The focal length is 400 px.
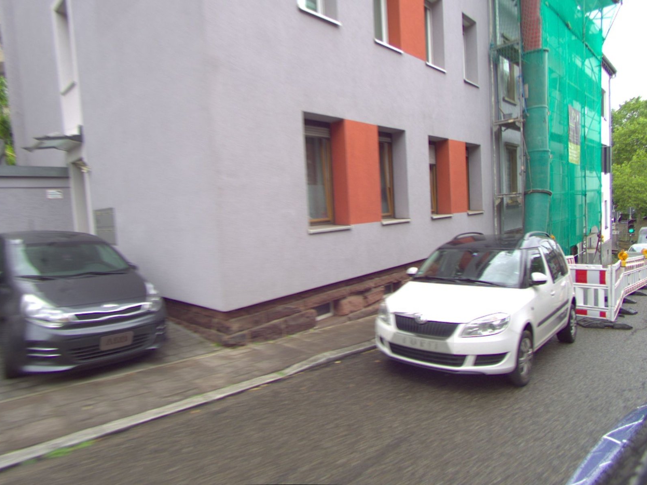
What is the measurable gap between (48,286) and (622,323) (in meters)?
8.96

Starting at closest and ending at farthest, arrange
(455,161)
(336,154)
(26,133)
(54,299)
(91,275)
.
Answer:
(54,299)
(91,275)
(336,154)
(455,161)
(26,133)

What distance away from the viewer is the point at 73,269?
196 inches

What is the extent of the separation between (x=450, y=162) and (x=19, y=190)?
9.88 metres

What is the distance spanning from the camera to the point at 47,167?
8.63 meters

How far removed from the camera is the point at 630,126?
184ft

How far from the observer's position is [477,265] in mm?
6366

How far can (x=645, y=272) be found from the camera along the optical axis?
539 inches

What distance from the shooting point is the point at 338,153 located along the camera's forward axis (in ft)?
23.3

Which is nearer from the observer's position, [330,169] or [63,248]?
[63,248]

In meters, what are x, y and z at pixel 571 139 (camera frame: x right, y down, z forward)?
(8.82, -3.54, 15.02)

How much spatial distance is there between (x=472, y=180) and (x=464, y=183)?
1.33m

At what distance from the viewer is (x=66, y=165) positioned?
29.9ft

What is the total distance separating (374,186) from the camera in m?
7.56

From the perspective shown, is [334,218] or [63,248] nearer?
[63,248]

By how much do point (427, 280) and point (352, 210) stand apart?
2270mm

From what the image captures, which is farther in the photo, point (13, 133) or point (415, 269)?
point (13, 133)

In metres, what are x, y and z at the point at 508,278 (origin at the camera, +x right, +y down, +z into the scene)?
(2.15, 0.40, 4.87)

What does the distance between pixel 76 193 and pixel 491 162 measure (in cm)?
1103

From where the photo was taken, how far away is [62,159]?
30.6 feet

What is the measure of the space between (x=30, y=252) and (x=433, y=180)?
8685 millimetres

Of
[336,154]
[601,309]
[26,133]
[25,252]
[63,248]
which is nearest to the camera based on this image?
[63,248]

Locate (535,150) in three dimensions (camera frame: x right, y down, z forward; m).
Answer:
(5.69, -2.40, 11.26)
